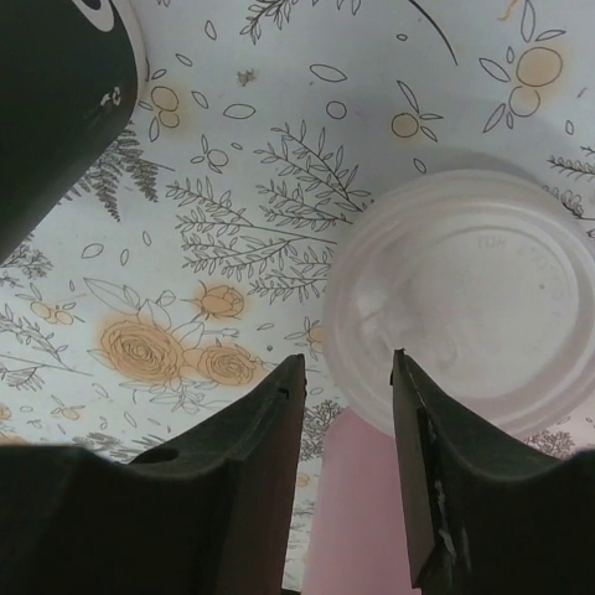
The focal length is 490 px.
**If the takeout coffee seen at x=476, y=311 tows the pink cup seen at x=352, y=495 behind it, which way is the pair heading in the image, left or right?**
right

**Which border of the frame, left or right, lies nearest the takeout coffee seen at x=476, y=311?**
right

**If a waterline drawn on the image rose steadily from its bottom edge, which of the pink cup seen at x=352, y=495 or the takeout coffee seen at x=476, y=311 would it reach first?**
the pink cup

